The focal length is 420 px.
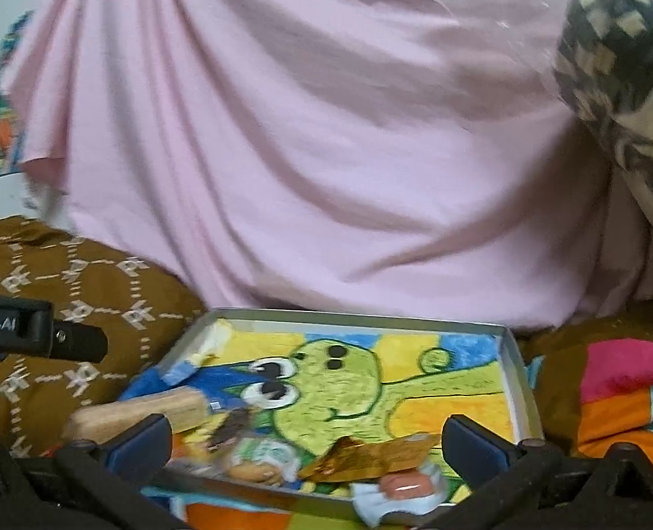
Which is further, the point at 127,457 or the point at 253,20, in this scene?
the point at 253,20

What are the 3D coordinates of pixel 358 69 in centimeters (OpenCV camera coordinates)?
(4.3, -25.2, 50.4)

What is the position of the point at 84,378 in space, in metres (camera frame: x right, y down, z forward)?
(-0.231, 0.103, 0.344)

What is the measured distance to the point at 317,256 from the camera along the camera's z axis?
51.4 centimetres

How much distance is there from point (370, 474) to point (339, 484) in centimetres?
2.6

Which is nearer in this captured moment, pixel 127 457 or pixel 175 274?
pixel 127 457

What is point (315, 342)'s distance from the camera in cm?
48.6

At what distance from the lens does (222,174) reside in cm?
53.5

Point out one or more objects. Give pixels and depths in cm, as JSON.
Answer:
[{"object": "gold foil pack", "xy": [378, 456], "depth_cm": 27.4}, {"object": "striped colourful blanket", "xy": [647, 405], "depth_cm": 25.2}]

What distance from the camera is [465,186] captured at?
491 mm

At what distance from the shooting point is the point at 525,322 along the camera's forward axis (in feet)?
1.491

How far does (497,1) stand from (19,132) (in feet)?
2.832

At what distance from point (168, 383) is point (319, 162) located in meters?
0.316

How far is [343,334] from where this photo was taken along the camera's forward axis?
492 millimetres

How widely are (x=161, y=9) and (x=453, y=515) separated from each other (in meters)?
0.713

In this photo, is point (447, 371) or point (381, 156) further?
point (381, 156)

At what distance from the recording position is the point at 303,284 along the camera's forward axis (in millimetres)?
500

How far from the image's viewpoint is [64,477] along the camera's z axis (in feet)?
0.217
